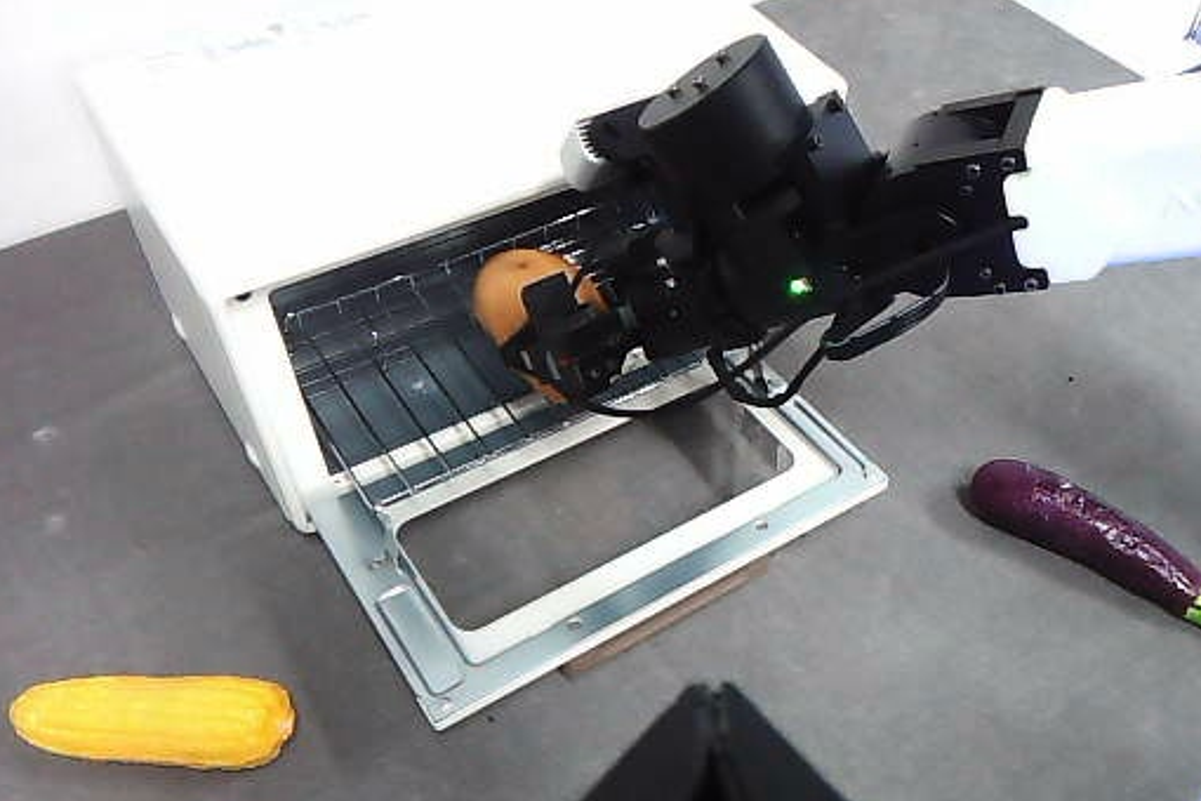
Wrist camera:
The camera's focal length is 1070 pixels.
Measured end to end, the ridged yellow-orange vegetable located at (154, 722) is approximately 138 millimeters.
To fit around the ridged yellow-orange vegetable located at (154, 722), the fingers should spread 43 millimeters.
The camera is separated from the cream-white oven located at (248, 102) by 545 millimeters.
